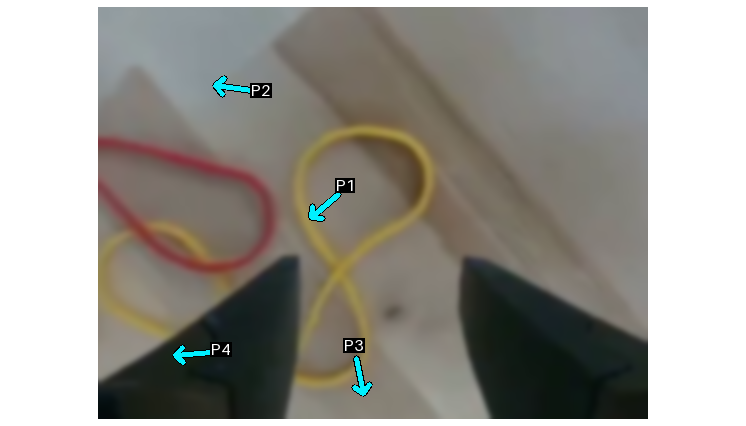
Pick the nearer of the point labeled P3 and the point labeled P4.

the point labeled P4

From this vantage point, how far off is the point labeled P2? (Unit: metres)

0.125 meters

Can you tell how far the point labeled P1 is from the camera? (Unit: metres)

0.132 meters

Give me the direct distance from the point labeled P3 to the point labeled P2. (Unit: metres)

0.095 meters

